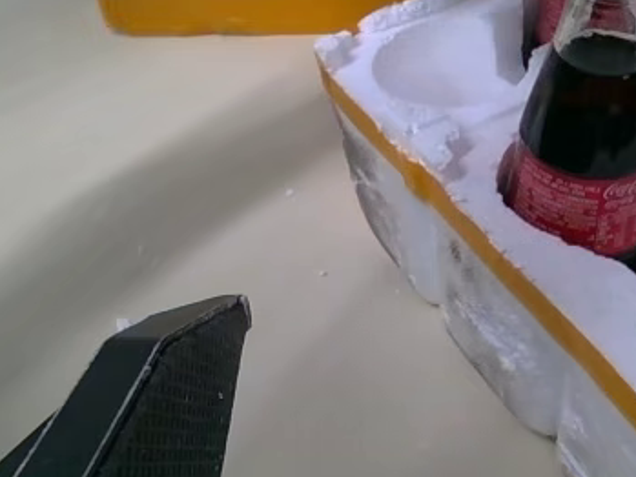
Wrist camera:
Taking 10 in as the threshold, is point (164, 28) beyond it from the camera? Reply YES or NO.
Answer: YES
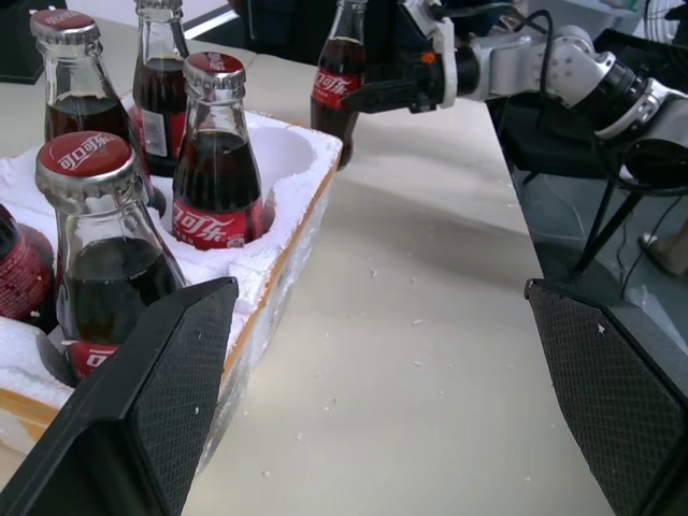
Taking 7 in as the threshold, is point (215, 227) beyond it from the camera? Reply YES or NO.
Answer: YES
